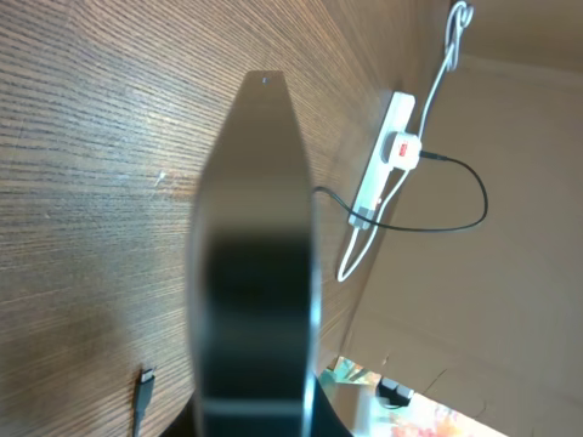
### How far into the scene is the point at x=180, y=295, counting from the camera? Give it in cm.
25.6cm.

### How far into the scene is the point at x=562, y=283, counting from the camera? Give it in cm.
85.5cm.

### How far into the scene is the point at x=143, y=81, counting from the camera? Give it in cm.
17.0cm.

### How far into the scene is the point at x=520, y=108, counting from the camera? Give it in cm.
87.0cm.

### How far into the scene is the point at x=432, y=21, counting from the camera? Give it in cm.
64.3cm.

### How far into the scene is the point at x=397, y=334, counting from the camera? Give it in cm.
98.2cm.

